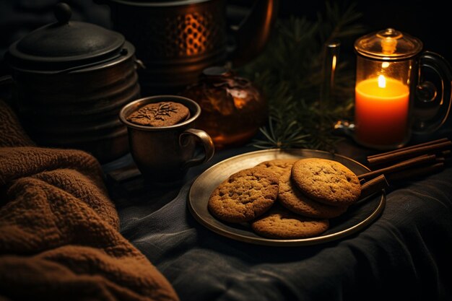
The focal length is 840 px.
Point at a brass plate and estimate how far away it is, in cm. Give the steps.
Location: (244, 229)
Edges: (189, 192), (383, 208)
Size in the image = √((383 - 189)² + (208 - 192)²) = 195 px
Physical size ≈ 19.6 cm
Depth = focal length × physical size / size in the image = 840 × 19.6 / 195 = 84.4 cm
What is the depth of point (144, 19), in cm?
99.6
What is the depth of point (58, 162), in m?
0.876
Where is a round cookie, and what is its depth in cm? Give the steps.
Location: (287, 224)
Edges: (251, 222), (328, 227)
Size in the image = √((328 - 251)² + (227 - 222)²) = 77 px
Physical size ≈ 7.4 cm
Depth = focal length × physical size / size in the image = 840 × 7.4 / 77 = 80.7 cm
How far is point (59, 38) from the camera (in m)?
0.900
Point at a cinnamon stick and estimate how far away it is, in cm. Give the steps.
Location: (400, 166)
Edges: (358, 177), (436, 156)
Size in the image = √((436 - 358)² + (177 - 156)²) = 81 px
Physical size ≈ 8.7 cm
Depth = focal length × physical size / size in the image = 840 × 8.7 / 81 = 90.2 cm
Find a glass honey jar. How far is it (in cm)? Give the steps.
Location: (227, 107)
Edges: (202, 71), (251, 137)
Size in the image = √((251 - 202)² + (137 - 71)²) = 82 px
Physical size ≈ 9.5 cm
Depth = focal length × physical size / size in the image = 840 × 9.5 / 82 = 97.3 cm
